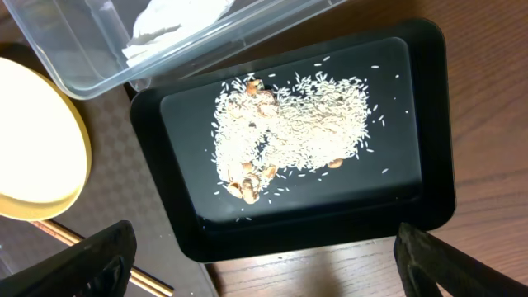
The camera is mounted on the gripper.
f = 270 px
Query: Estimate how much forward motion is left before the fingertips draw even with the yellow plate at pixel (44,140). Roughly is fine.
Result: Approx. 21 cm.
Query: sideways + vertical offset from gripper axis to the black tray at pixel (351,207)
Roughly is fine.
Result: In the gripper's own frame, pointing the fingers straight at the black tray at pixel (351,207) calls for a shift of 10 cm to the right and 11 cm down.
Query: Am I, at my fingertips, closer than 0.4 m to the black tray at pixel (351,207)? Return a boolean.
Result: True
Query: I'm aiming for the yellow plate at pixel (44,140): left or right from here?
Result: Left, that's it.
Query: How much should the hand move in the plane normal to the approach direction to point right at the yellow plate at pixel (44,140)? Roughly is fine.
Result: The gripper should go 25 cm to the left and 5 cm down.
